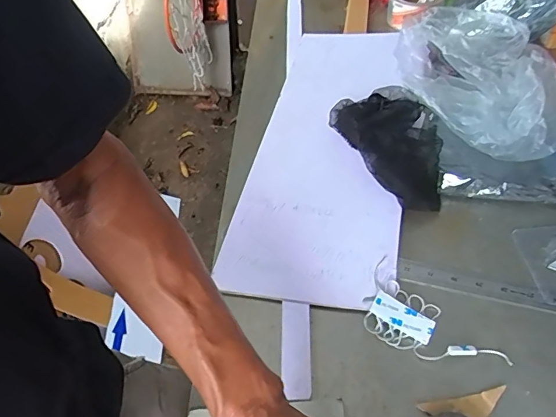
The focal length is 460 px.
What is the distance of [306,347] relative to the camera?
45.4 centimetres

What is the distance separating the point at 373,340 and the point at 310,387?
0.078 meters

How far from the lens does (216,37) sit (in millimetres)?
1939

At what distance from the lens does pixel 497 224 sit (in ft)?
1.786

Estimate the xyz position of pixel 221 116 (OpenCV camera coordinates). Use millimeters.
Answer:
(-244, -397, 1992)

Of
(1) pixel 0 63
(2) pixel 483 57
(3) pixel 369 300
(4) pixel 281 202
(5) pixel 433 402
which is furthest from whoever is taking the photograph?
(2) pixel 483 57

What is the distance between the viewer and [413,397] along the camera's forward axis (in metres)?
0.411

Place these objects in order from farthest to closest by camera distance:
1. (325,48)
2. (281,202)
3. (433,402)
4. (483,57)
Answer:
1. (325,48)
2. (483,57)
3. (281,202)
4. (433,402)

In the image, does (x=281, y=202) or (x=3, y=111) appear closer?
(x=3, y=111)

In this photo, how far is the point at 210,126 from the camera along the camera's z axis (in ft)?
6.366

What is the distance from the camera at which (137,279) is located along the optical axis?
0.347 m

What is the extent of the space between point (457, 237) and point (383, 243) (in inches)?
3.71

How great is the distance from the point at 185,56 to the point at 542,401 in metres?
1.674

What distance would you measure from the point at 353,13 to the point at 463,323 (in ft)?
2.178

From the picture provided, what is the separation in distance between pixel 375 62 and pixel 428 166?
0.769 feet

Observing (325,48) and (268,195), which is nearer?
(268,195)

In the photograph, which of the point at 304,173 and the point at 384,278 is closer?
the point at 384,278

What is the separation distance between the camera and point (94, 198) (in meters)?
0.346

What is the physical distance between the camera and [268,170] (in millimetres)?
605

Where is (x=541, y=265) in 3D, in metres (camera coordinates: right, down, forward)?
(0.287, 0.062, 0.491)

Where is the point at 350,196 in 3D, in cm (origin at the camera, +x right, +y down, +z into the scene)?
(9.0, -1.5, 56.3)

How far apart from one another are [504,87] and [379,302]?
13.60 inches

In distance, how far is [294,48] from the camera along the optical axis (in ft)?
2.696
